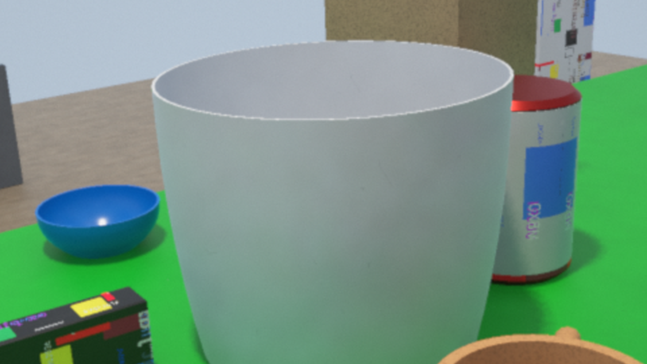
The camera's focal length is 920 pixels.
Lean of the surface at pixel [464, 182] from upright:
2°
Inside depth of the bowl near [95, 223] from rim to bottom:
2.6 cm
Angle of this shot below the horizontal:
19°
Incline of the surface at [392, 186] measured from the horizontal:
88°
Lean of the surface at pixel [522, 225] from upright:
0°
